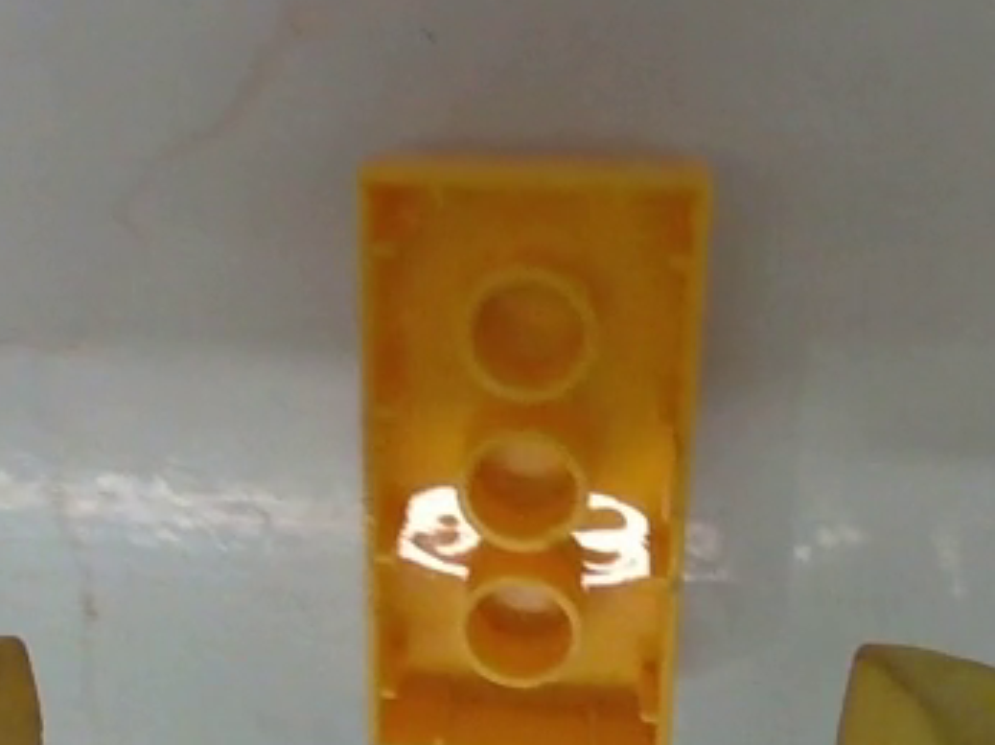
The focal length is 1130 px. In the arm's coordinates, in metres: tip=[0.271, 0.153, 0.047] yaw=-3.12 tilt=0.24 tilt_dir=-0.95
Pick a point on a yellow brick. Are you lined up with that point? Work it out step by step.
Yellow brick: pixel (530, 467)
Spot straight below the gripper: (469, 570)
Offset right in the picture ≈ 0.006 m
Offset up in the picture ≈ 0.012 m
Picture right, in the arm's axes = (cos(yaw), sin(yaw)) = (cos(-3.12), sin(-3.12)) = (-1.000, -0.022)
Picture up, in the arm's axes = (-sin(yaw), cos(yaw)) = (0.022, -1.000)
Move = offset right × picture right + offset up × picture up = 0.006 × (-1.000, -0.022) + 0.012 × (0.022, -1.000) = (-0.006, -0.012) m
Target = tip + move = (0.271, 0.153) + (-0.006, -0.012) = (0.265, 0.141) m
Distance to move = √((-0.006)² + (-0.012)²) = 0.013 m
Lined up (within 0.02 m)? 0.013 < 0.02, so yes
